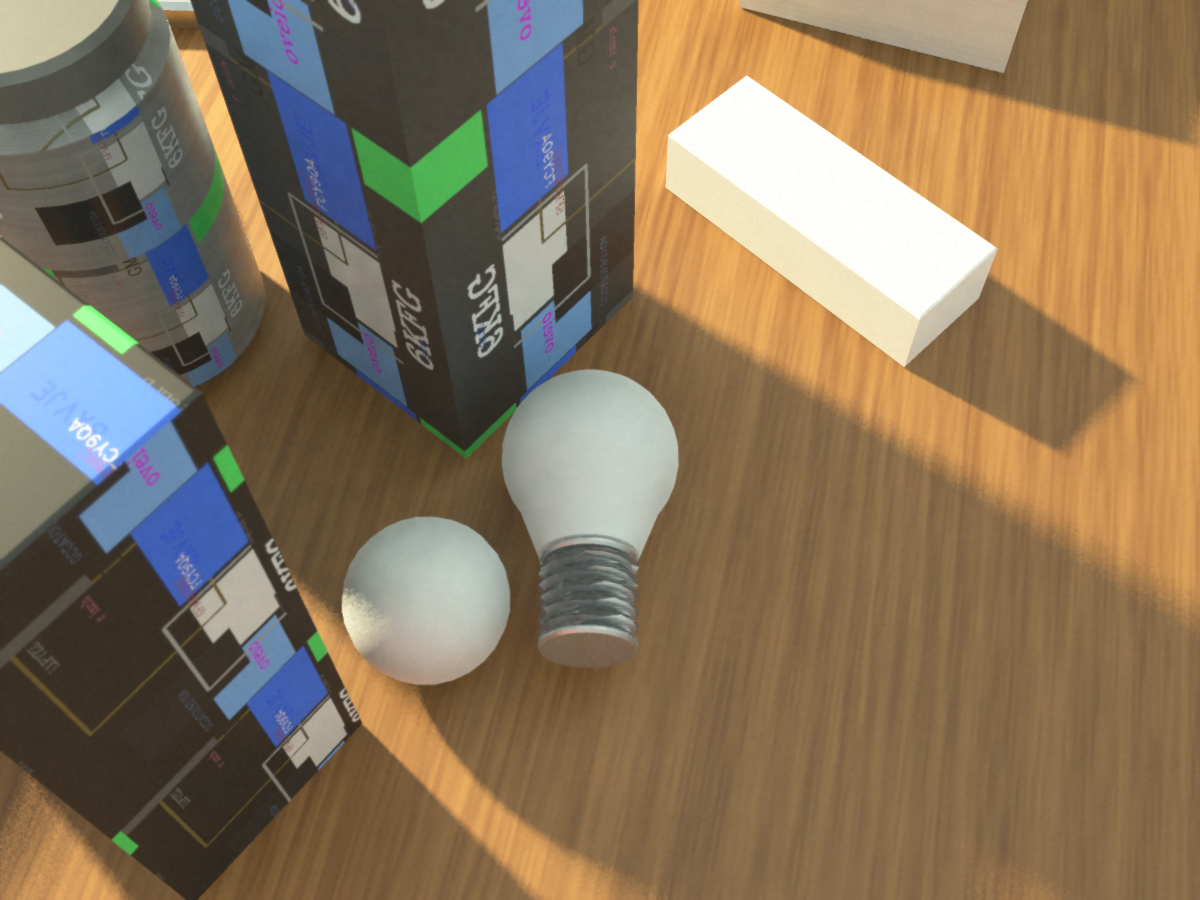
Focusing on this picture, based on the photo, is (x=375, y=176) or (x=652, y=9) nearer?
(x=375, y=176)

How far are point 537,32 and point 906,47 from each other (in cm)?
22.2

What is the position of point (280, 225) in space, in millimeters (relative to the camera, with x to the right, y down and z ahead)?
(-86, -60, 364)

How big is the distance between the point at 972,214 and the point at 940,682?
0.162 metres

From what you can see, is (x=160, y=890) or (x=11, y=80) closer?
(x=11, y=80)

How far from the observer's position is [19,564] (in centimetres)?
20.3

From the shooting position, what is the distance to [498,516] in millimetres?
384

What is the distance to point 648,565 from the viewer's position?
37.5 centimetres

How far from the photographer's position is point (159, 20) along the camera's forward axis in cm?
32.9

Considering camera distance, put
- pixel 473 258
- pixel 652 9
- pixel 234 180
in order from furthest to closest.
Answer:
1. pixel 652 9
2. pixel 234 180
3. pixel 473 258

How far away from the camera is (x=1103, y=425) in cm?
39.7

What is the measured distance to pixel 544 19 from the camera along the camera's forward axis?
0.294 metres

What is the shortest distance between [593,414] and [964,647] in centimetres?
11.8

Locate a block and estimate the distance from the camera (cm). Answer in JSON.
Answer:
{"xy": [828, 219], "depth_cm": 40.4}

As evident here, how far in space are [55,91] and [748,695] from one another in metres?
0.223

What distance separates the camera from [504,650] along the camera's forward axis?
363 mm

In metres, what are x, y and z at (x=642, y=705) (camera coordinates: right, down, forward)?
(0.011, 0.067, 0.355)

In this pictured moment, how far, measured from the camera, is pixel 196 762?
288 millimetres
